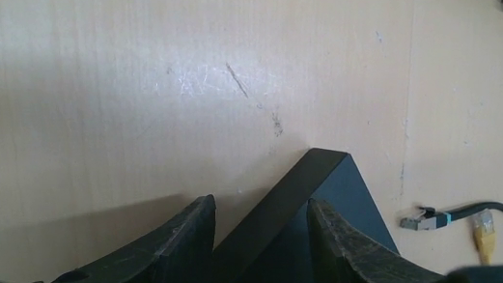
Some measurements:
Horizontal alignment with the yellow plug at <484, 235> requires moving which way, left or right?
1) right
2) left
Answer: 1)
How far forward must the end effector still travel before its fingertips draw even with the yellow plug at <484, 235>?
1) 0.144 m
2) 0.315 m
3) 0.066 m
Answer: 3)
